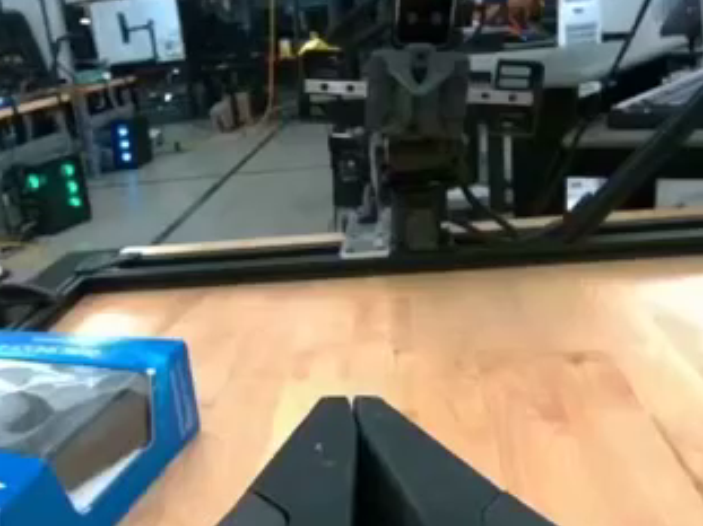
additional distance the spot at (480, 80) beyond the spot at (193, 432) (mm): 111
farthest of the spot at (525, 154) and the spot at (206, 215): spot at (206, 215)
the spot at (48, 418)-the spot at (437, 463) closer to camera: spot at (437, 463)
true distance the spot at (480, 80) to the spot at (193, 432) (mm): 341
